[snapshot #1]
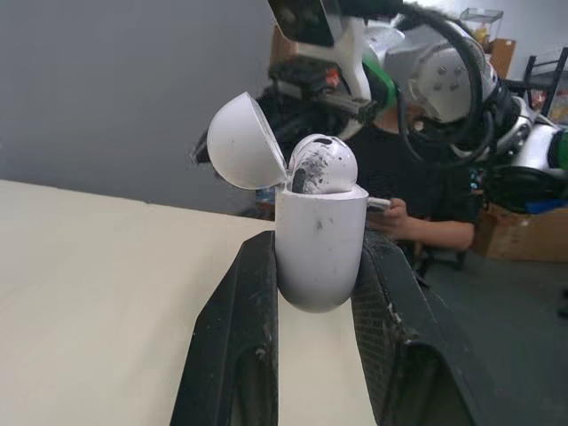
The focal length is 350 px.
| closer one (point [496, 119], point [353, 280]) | Point [353, 280]. |
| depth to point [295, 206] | 8 centimeters. |
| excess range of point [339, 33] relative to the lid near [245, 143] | 11 centimeters. |
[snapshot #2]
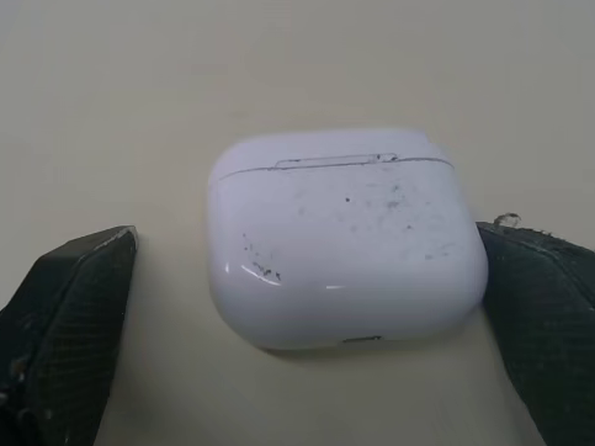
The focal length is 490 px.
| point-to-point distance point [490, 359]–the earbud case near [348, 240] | 4 centimeters. |
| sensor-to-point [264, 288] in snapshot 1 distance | 7 centimeters. |
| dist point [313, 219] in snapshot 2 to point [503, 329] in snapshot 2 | 4 centimeters. |
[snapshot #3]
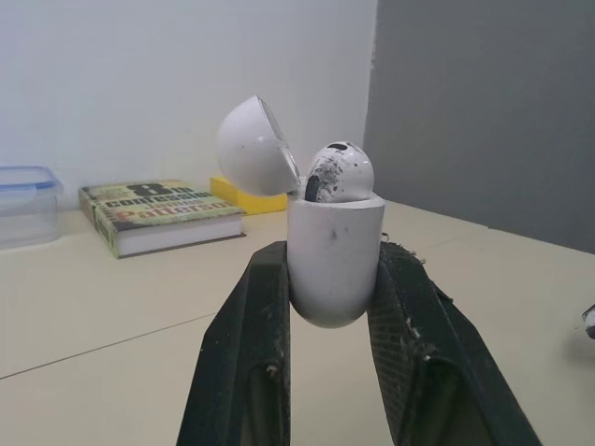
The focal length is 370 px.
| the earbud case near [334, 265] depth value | 7 centimeters. |
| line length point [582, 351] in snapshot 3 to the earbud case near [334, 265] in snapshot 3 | 33 centimeters. |
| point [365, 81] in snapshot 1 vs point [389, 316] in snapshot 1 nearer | Point [389, 316] in snapshot 1. |
